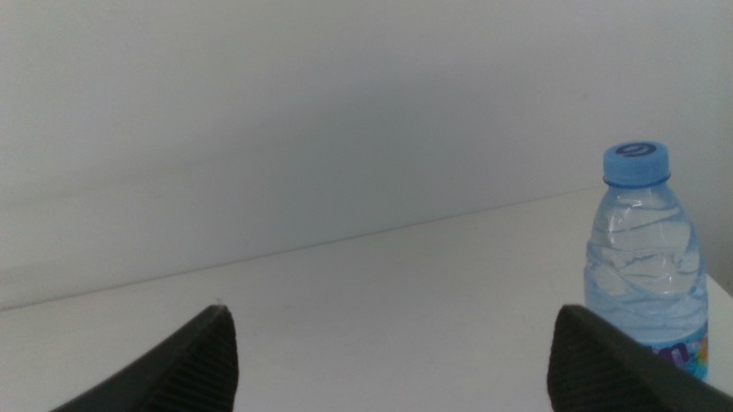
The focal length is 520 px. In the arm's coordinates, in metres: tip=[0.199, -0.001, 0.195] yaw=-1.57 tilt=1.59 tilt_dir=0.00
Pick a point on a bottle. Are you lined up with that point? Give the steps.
Bottle: pixel (645, 264)
Where the gripper would land, going straight down: below the image
Offset right in the image ≈ 0.123 m
Offset up in the image ≈ 0.152 m
Image right, in the arm's axes = (cos(yaw), sin(yaw)) = (cos(-1.57), sin(-1.57)) = (0.001, -1.000)
Image up, in the arm's axes = (-sin(yaw), cos(yaw)) = (1.000, 0.001)
Move = offset right · image right + offset up · image up = 0.123 · (0.001, -1.000) + 0.152 · (1.000, 0.001) = (0.152, -0.123) m
Target = tip + move = (0.199, -0.001) + (0.152, -0.123) = (0.351, -0.124) m
Length of the move = √(0.152² + (-0.123)²) = 0.196 m
Lined up (within 0.02 m)? 0.196 ≥ 0.02, so no
